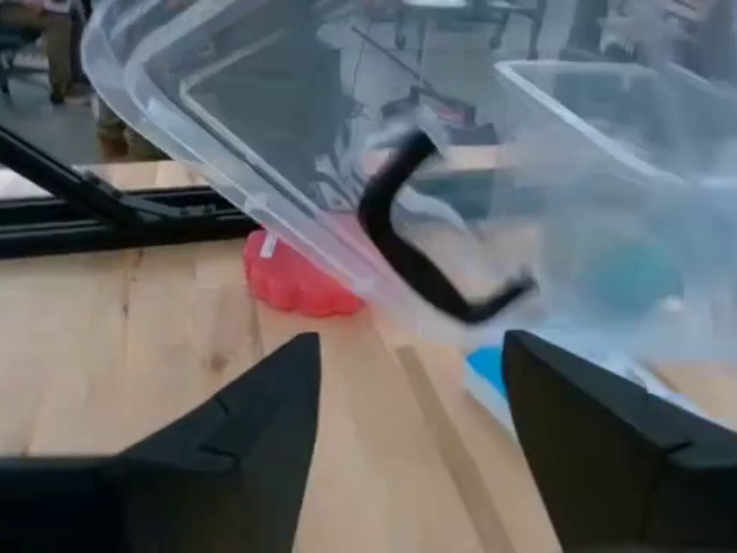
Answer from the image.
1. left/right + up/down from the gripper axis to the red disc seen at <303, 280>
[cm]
left by 5.5 cm, then down by 8.1 cm
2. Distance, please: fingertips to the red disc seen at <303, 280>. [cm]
about 27.3 cm
